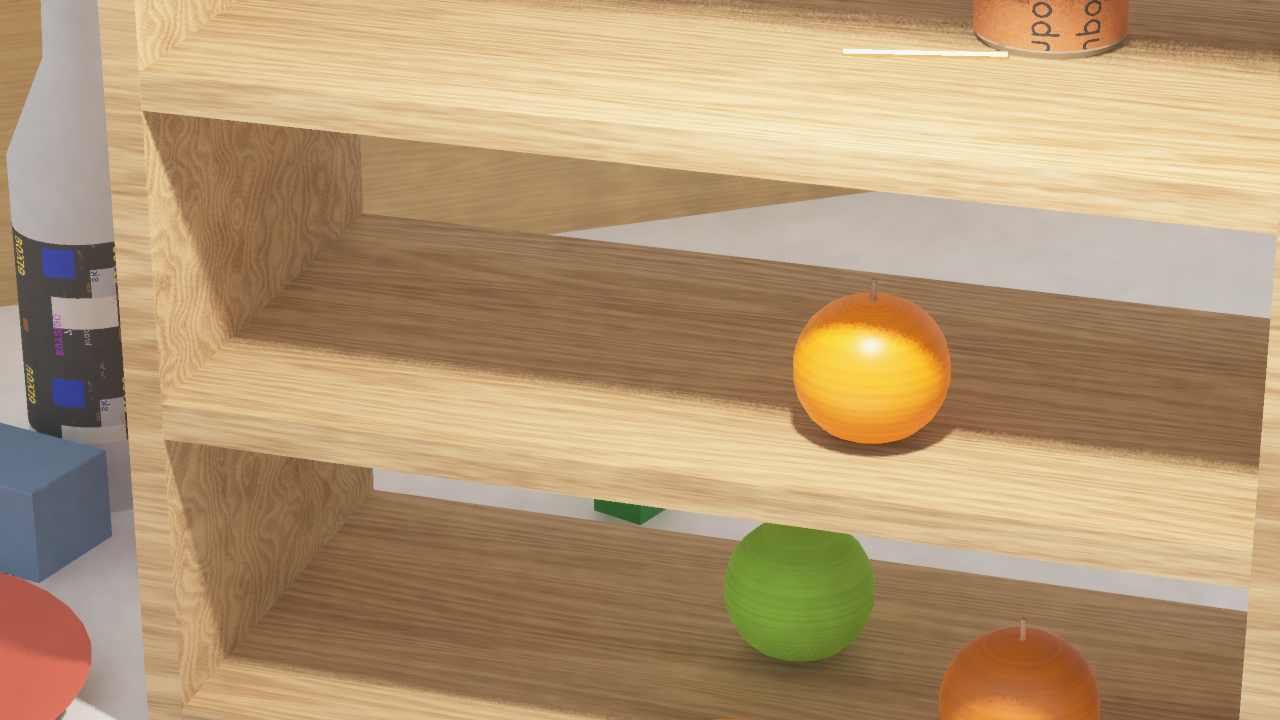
Query: What's the camera depth reading for the spot at pixel (385, 460)?
Result: 1.5 metres
Query: What's the camera depth reading for the spot at pixel (910, 709)?
Result: 1.6 metres
Query: What's the camera depth reading for the spot at pixel (949, 275)?
Result: 2.1 metres
Query: What's the camera depth reading for the spot at pixel (209, 644)?
Result: 1.6 metres
Query: What's the camera depth reading for the spot at pixel (614, 613)?
Result: 1.6 metres
